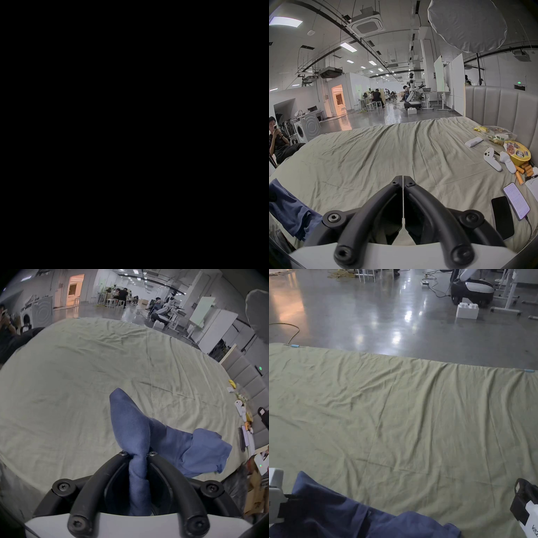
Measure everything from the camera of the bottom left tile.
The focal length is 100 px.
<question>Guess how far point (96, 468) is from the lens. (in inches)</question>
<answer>roughly 7.1 inches</answer>
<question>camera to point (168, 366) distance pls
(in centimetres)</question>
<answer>roughly 44.4 centimetres</answer>
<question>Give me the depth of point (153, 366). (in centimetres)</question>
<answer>roughly 41.0 centimetres</answer>
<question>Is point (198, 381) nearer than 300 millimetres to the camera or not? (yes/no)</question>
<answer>no</answer>
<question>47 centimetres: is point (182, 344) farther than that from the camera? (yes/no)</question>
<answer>yes</answer>
